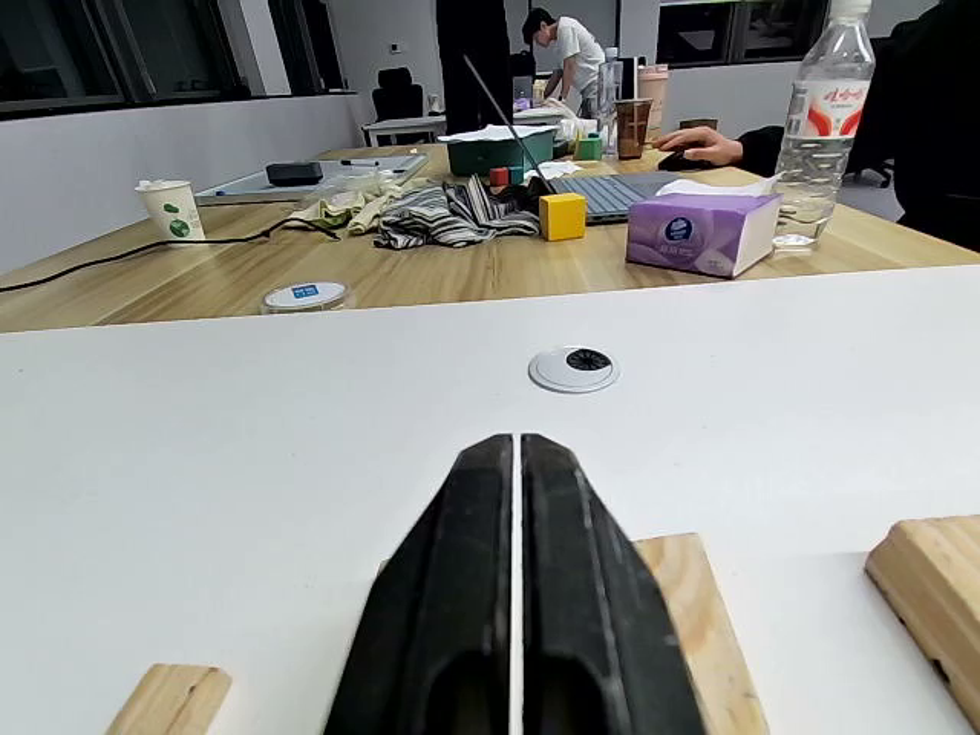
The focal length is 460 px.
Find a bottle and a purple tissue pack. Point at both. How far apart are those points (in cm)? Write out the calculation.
Bottle: pixel (832, 84), depth ≈ 42.0 cm
Purple tissue pack: pixel (699, 233), depth ≈ 43.5 cm
Difference across the image ≈ 17.6 cm
Depth difference = 43.5 - 42.0 = 1.5 cm
Straight-line distance = sqrt(difference across the image^2 + depth difference^2) = sqrt(17.6^2 + 1.5^2) = 17.7 cm
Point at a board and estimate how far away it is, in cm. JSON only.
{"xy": [924, 567], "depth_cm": 14.8}
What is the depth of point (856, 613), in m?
0.162
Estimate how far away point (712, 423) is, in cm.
25.7
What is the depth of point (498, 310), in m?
0.392
